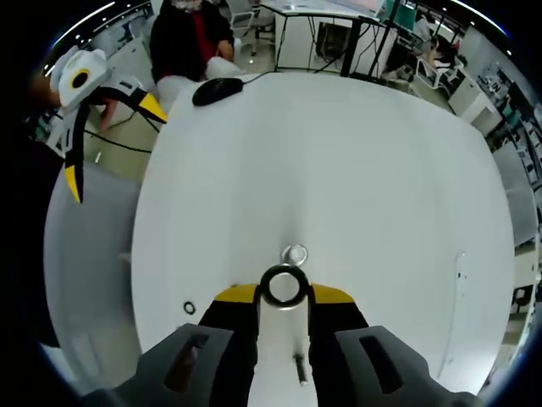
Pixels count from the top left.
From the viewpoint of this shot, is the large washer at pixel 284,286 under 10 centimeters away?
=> nope
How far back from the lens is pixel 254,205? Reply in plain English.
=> Around 23.4 centimeters.
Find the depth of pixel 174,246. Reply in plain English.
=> Close to 21.8 centimeters.
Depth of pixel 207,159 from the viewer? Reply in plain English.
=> Its depth is about 25.8 centimeters.
